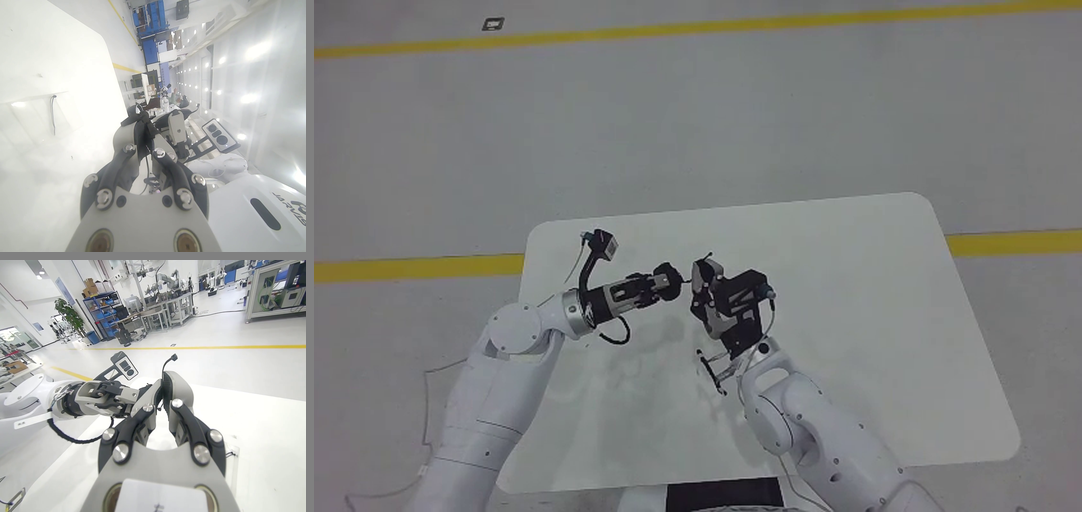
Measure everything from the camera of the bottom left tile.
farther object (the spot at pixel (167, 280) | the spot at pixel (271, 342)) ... the spot at pixel (167, 280)
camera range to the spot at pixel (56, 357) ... 4.4m
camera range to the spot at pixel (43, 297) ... 4.3m
